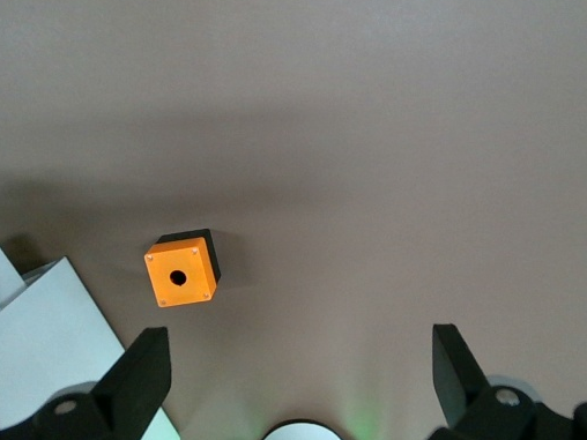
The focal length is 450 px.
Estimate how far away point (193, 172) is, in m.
0.603
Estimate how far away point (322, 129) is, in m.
0.591
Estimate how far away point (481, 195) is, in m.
0.619
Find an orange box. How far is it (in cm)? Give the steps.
Pixel: (183, 268)
Edge pixels: (149, 274), (217, 262)
Size in the image = √((217 - 149)² + (274 - 262)²) = 69 px
Actual size ≈ 8.7 cm
Depth = focal length × actual size / size in the image = 450 × 8.7 / 69 = 56.7 cm
